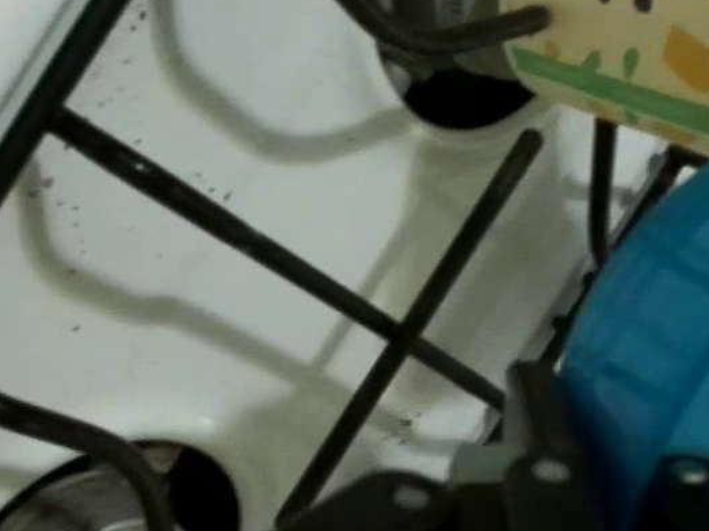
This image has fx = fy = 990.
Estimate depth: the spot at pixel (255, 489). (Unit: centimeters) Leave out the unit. 34.0
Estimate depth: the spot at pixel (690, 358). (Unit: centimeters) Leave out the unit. 12.7
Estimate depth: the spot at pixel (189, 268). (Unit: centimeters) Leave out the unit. 28.7
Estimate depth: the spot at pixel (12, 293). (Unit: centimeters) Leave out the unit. 25.5
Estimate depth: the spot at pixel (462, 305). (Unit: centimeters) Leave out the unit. 36.4
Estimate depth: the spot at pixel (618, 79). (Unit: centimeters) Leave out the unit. 25.5
